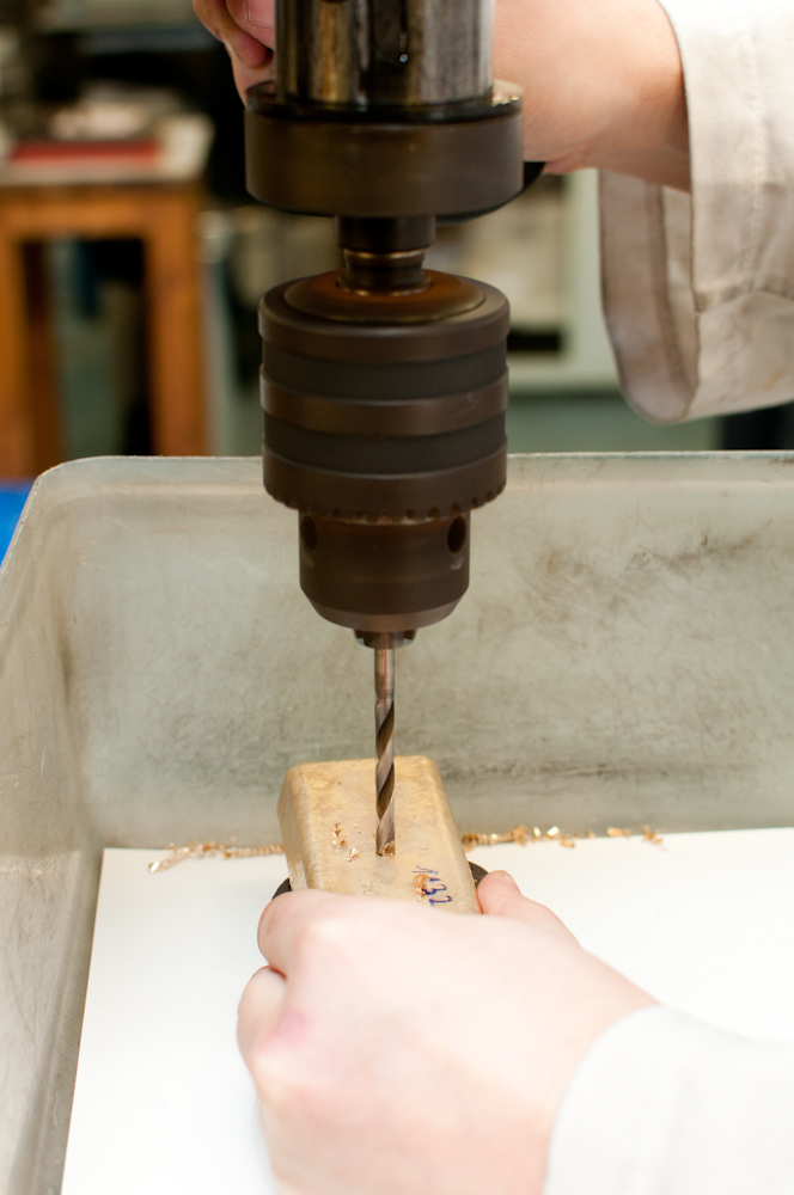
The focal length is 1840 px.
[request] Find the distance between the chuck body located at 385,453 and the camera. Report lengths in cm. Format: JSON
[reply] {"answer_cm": 44.2}
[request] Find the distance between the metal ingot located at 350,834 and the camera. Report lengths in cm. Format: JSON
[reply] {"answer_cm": 53.6}
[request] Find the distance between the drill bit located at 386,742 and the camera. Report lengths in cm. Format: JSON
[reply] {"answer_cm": 52.2}
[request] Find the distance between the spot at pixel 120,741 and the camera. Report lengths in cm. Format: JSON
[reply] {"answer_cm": 60.2}
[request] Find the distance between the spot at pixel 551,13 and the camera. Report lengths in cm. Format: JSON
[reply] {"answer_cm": 58.3}
